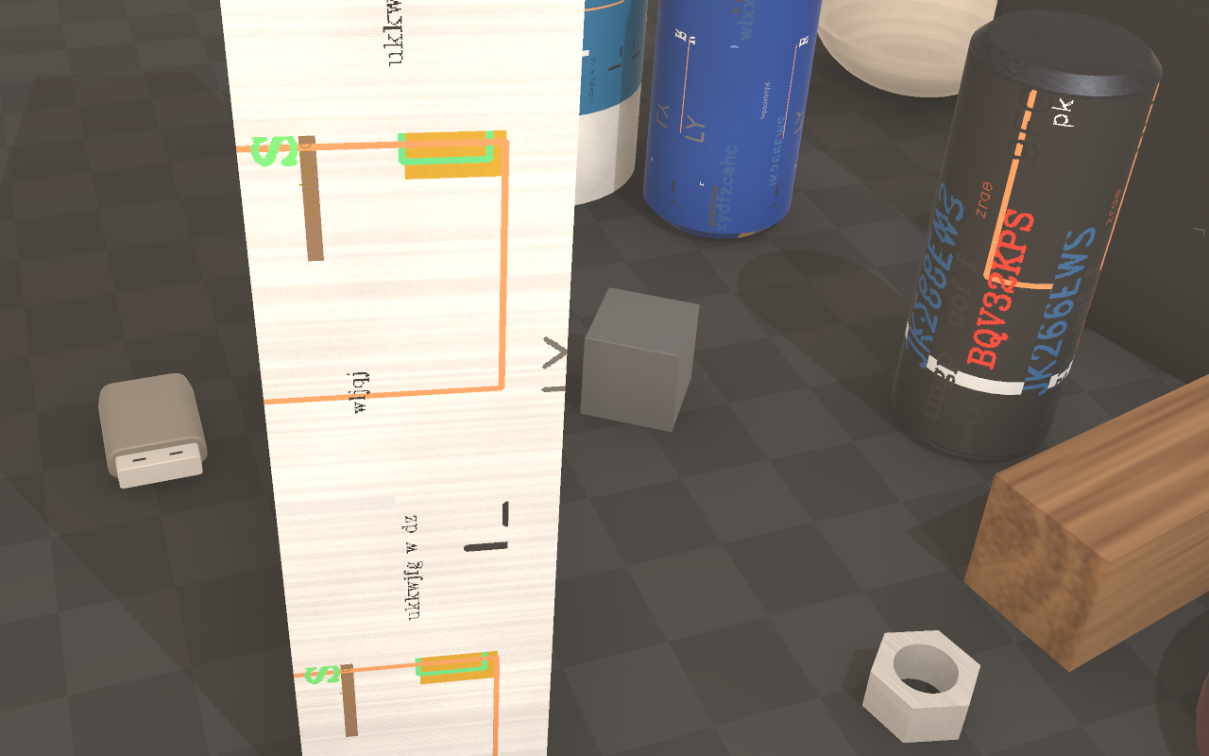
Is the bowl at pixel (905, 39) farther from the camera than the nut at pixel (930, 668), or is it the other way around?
It would be the bowl.
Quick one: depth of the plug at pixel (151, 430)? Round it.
17 inches, roughly.
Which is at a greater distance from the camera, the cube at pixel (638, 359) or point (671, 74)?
Point (671, 74) is further away.
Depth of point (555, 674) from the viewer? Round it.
Maybe 15 inches.
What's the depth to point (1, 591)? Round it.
It's 15 inches away.
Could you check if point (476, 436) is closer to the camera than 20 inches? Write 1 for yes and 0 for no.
1
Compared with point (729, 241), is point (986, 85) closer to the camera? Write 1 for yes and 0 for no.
1
